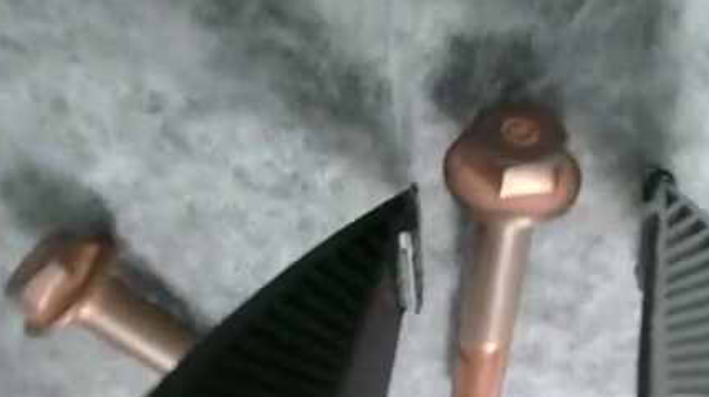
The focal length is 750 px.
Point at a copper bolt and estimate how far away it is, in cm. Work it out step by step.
Pixel: (65, 285)
Endpoints: (13, 272), (171, 316)
Size in the image = √((171 - 13)² + (316 - 272)²) = 164 px
True size ≈ 2.7 cm
Distance = focal length × true size / size in the image = 750 × 2.7 / 164 = 12.3 cm
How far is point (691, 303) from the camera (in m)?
0.093
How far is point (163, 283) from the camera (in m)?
0.139
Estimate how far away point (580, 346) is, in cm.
14.0
